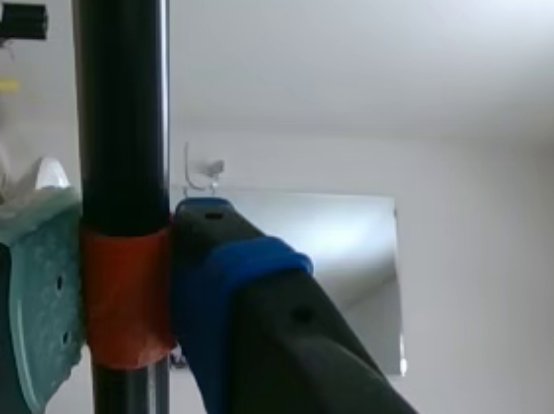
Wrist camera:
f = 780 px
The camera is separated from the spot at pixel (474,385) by 8.2 ft.
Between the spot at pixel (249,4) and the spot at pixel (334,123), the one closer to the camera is the spot at pixel (249,4).
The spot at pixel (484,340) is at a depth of 8.3 ft.
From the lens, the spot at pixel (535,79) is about 7.6 ft away.
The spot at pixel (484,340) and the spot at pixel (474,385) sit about 0.5 ft from each other.
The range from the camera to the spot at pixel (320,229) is 8.5 ft.
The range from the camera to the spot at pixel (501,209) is 8.8 ft.
